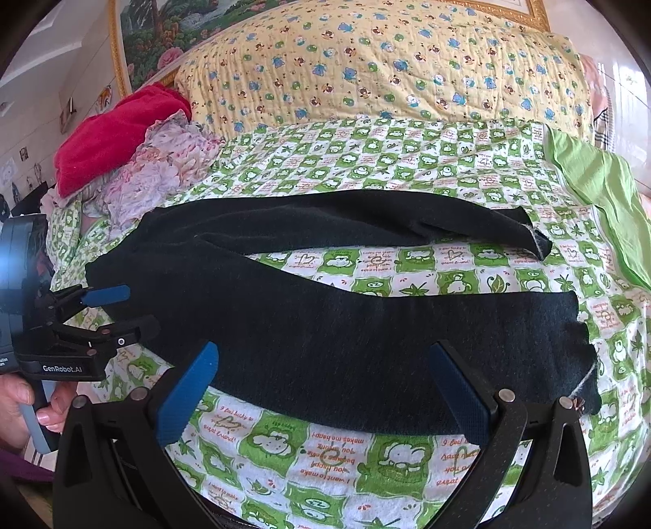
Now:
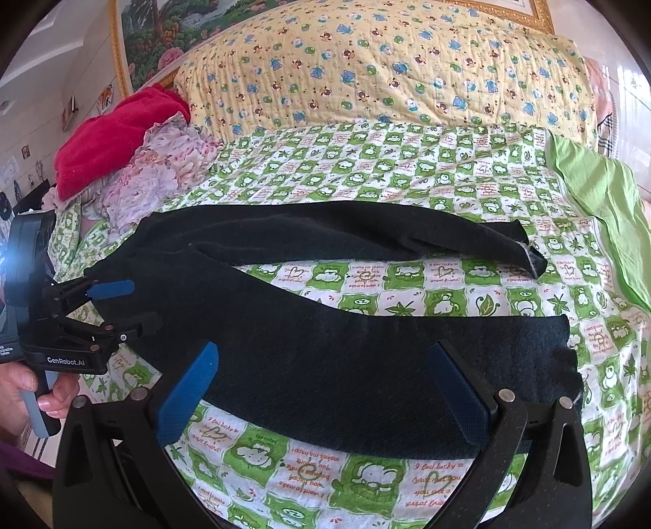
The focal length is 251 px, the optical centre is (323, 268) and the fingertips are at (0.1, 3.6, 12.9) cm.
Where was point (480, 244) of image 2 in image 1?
[487, 227]
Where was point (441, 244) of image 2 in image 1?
[449, 228]
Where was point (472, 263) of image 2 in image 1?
[480, 246]
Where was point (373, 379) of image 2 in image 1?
[393, 357]
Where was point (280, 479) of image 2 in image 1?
[301, 467]
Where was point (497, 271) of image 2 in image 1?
[505, 254]
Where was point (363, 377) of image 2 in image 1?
[383, 356]
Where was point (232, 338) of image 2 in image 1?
[241, 327]
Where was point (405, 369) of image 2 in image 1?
[424, 345]
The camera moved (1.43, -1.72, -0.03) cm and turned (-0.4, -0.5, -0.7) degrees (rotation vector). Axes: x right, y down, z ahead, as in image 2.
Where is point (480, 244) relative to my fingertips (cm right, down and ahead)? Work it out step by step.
Match in image 1: (487, 227)
Lens distortion: too large to triangulate
Depth ≈ 21.2 cm
Right of the camera ≈ 15.6 cm
Down from the camera ≈ -2.4 cm
From the fingertips = (right, down, depth) − fingertips = (15.6, -2.4, 21.2) − (0.1, 3.6, 12.9) = (15.5, -6.0, 8.3) cm
Would the fingertips close on that exact spot? no
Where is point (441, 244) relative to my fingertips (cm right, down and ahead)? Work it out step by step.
Match in image 1: (449, 228)
Lens distortion: too large to triangulate
Depth ≈ 23.6 cm
Right of the camera ≈ 12.1 cm
Down from the camera ≈ -2.5 cm
From the fingertips = (right, down, depth) − fingertips = (12.1, -2.5, 23.6) − (0.1, 3.6, 12.9) = (12.0, -6.1, 10.7) cm
Would the fingertips close on that exact spot? no
